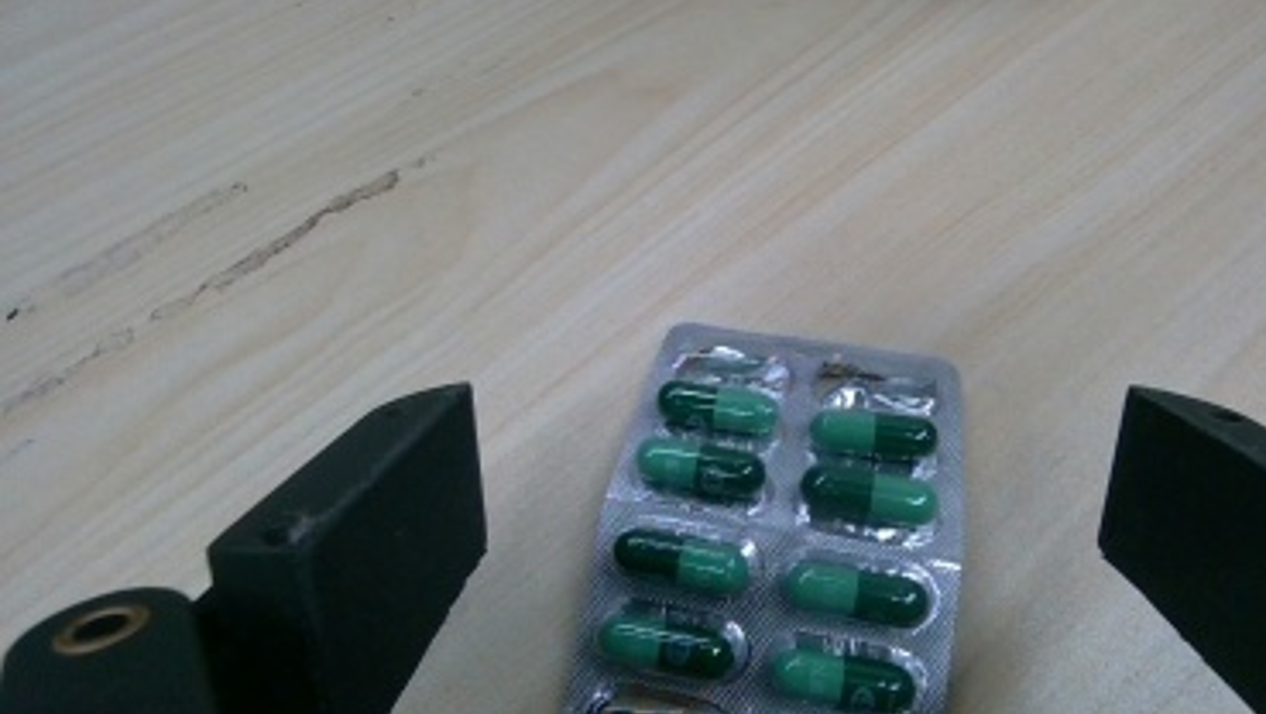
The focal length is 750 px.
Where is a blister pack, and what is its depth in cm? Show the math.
Pixel: (759, 671)
Edge pixels: (598, 543), (959, 584)
Size in pixels = √((959 - 598)² + (584 - 543)²) = 363 px
Actual size ≈ 5.9 cm
Depth = focal length · actual size / size in pixels = 750 · 5.9 / 363 = 12.2 cm
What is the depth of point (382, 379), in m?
0.15
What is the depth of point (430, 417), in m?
0.08
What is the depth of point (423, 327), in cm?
15.7
